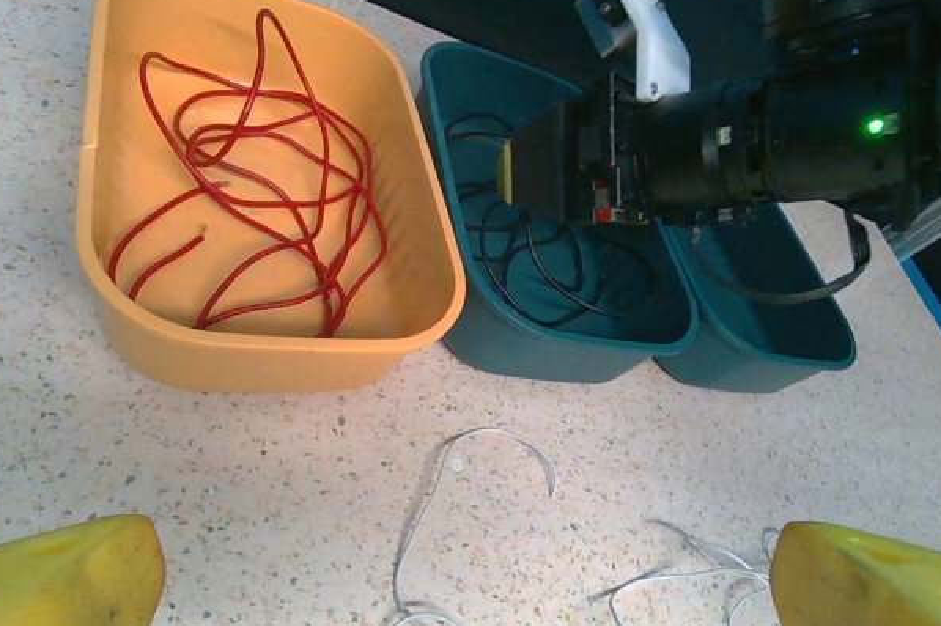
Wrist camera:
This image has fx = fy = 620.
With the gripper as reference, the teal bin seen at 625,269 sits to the right.
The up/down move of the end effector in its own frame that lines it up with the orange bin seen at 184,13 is 7.5 centimeters up.
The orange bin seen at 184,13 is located 36.4 centimeters from the end effector's fingertips.
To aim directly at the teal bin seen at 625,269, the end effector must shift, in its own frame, down.
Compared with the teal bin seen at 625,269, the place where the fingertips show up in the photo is lower.
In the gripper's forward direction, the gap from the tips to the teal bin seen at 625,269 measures 33.1 centimeters.
